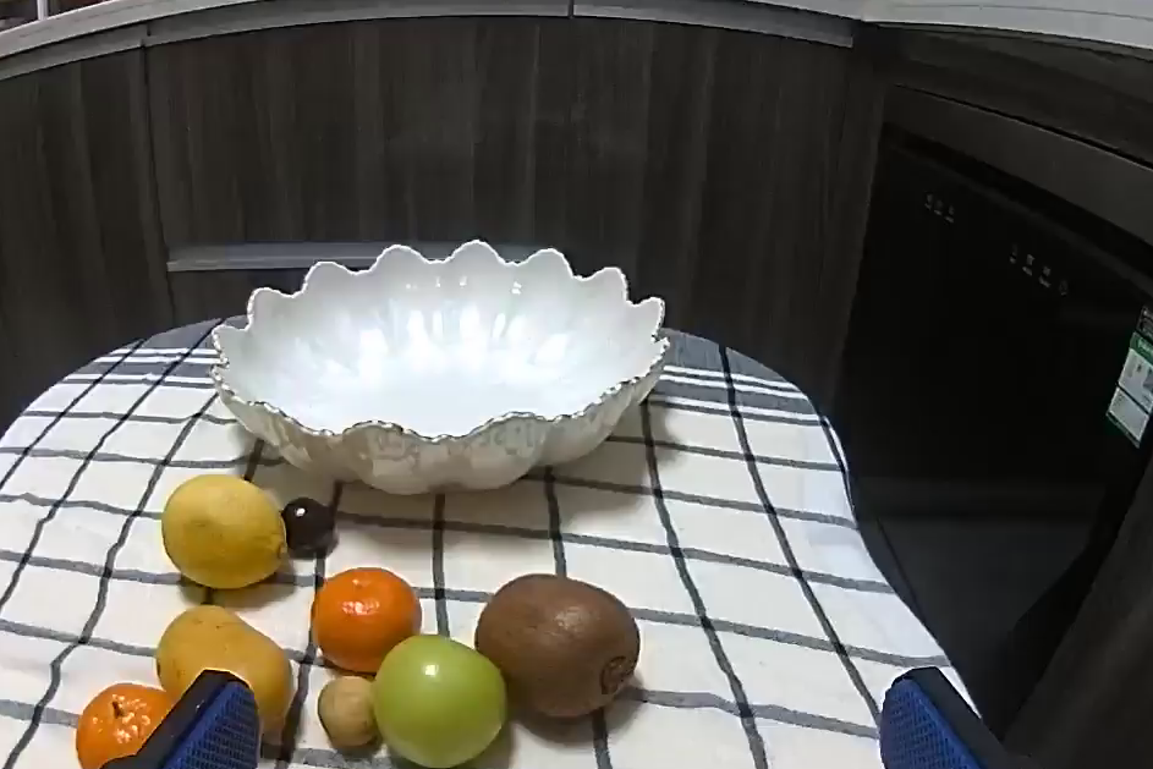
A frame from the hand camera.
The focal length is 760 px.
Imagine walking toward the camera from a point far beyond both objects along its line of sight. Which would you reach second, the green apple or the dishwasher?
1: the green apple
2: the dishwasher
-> 1
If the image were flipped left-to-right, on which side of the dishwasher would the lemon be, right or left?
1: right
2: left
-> 1
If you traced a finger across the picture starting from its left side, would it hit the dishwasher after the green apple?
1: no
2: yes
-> 2
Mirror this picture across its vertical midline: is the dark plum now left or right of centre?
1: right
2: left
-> 1
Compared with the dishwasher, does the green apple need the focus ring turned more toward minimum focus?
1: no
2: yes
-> 2
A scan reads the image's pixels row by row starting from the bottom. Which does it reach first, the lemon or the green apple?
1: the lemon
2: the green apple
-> 2
